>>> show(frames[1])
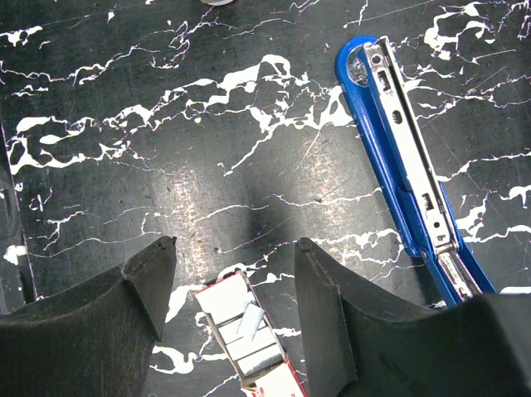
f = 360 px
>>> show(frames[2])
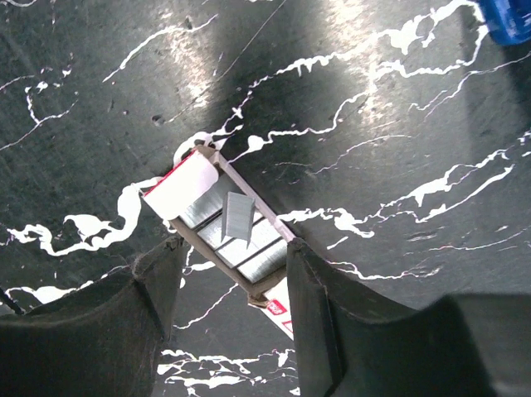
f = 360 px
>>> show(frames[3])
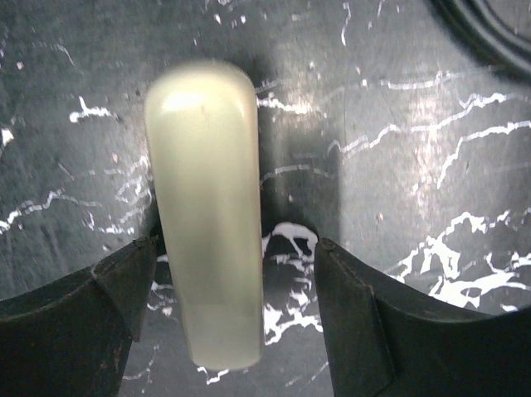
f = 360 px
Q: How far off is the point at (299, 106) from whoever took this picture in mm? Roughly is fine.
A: roughly 139 mm
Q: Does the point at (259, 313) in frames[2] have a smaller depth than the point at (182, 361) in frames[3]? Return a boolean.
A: false
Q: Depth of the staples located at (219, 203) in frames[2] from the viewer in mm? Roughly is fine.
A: roughly 161 mm
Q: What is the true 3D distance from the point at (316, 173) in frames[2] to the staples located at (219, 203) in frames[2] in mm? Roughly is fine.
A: roughly 45 mm
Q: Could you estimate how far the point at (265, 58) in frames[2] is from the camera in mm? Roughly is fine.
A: roughly 139 mm
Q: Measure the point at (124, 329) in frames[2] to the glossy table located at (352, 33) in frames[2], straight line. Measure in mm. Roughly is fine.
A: roughly 123 mm
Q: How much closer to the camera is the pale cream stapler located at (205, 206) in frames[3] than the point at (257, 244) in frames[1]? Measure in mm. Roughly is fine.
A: 144 mm
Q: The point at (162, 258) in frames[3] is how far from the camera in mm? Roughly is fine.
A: roughly 154 mm
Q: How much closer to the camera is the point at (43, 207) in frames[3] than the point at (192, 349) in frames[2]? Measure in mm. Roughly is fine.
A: 74 mm
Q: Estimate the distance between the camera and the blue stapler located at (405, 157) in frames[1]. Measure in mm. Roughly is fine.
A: roughly 223 mm
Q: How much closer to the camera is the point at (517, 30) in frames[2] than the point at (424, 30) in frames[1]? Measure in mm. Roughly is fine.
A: 124 mm
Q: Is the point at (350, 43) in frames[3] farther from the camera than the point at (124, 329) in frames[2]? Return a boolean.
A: true
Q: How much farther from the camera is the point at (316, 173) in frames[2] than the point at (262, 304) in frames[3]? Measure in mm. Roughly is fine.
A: 24 mm
